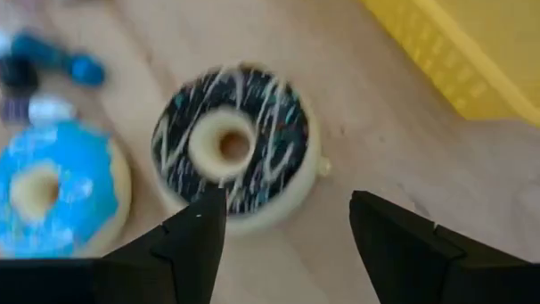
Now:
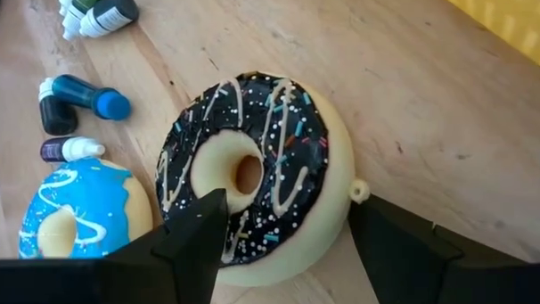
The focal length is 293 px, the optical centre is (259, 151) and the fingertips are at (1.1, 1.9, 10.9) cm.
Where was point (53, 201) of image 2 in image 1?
[28, 161]
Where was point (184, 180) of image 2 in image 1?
[183, 148]
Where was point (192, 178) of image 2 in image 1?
[190, 147]
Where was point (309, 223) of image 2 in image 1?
[290, 188]
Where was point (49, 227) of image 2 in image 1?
[24, 186]
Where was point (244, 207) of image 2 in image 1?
[237, 174]
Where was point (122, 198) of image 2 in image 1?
[106, 159]
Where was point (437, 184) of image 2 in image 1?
[366, 158]
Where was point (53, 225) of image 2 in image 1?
[29, 183]
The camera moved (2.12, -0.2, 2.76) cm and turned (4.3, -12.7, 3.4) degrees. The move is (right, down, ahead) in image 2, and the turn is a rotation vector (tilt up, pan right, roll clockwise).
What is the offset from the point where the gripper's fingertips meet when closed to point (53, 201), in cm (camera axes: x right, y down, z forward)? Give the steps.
Match in image 1: (28, 161)
Lens distortion: small
Without the rotation = (28, 161) rotated by (-4.3, 12.7, -3.4) degrees = (119, 191)
Shift in x = 119 - 53 = 66 px
Pixels from centre = 119 - 259 = -140 px
Depth = (focal length * move right - pixels from centre * move ahead) / shift = (293 * 2.12 - (-140) * 2.76) / 66 = (621.16 - (-386.4)) / 66 = 1007.56 / 66 = 15.3 cm
Right of the camera = (x - centre x) * depth / focal length = (53 - 259) * 15.3 / 293 = -10.8 cm
Down from the camera = (y - centre y) * depth / focal length = (201 - 151) * 15.3 / 293 = 2.6 cm
From the fingertips = (right, down, depth) - fingertips = (-10.8, 2.6, 15.3) - (1.1, 1.9, 10.9) = (-11.9, 0.7, 4.4) cm
Between the fingers? no
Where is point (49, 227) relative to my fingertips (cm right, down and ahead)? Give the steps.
Match in image 1: (24, 186)
Lens distortion: small
Without the rotation = (24, 186) rotated by (-4.3, 12.7, -3.4) degrees = (116, 213)
Shift in x = 116 - 49 = 67 px
Pixels from centre = 116 - 259 = -143 px
Depth = (focal length * move right - pixels from centre * move ahead) / shift = (293 * 2.12 - (-143) * 2.76) / 67 = (621.16 - (-394.68)) / 67 = 1015.84 / 67 = 15.2 cm
Right of the camera = (x - centre x) * depth / focal length = (49 - 259) * 15.2 / 293 = -10.9 cm
Down from the camera = (y - centre y) * depth / focal length = (227 - 151) * 15.2 / 293 = 3.9 cm
From the fingertips = (right, down, depth) - fingertips = (-10.9, 3.9, 15.2) - (1.1, 1.9, 10.9) = (-12.0, 2.0, 4.3) cm
Between the fingers? no
